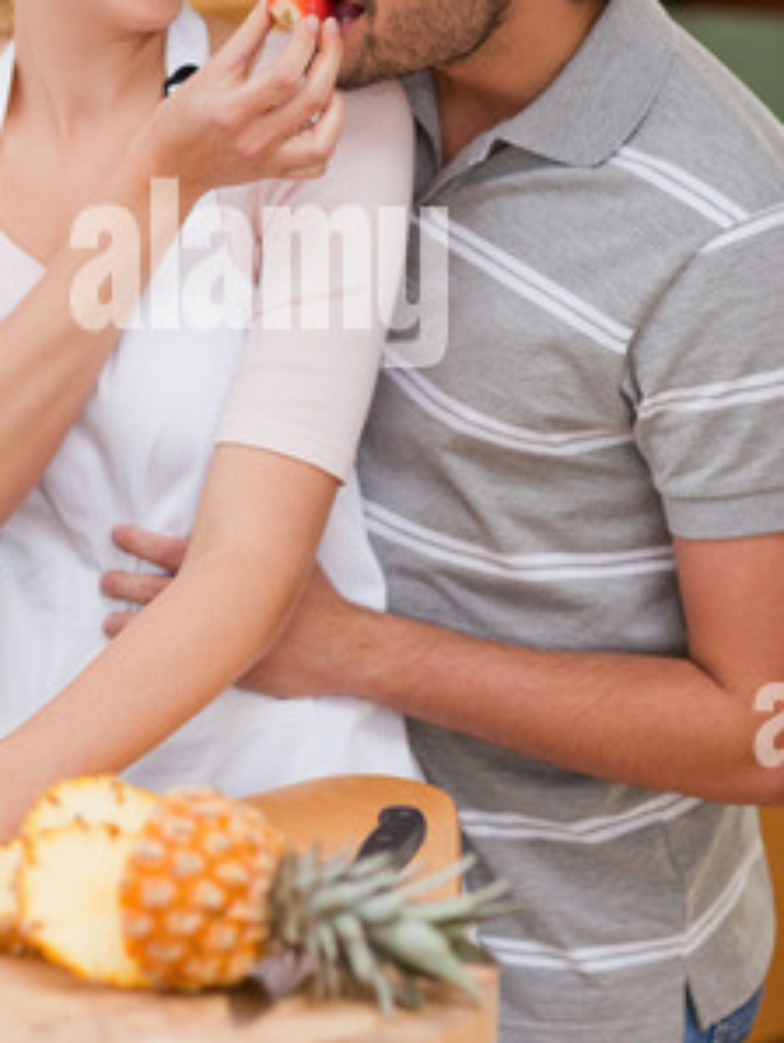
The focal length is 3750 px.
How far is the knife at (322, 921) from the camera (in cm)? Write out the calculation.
Edge pixels: (387, 807), (387, 1012)
Real span across the view ≈ 8.5 cm
Span in pixels = 1012 - 807 = 205 px
Distance from the camera = focal length * real span / span in pixels = 3750 * 8.5 / 205 = 155.5 cm
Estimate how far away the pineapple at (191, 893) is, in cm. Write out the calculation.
Edge pixels: (198, 793), (198, 992)
Real span across the view ≈ 8.2 cm
Span in pixels = 992 - 793 = 199 px
Distance from the camera = focal length * real span / span in pixels = 3750 * 8.2 / 199 = 154.5 cm
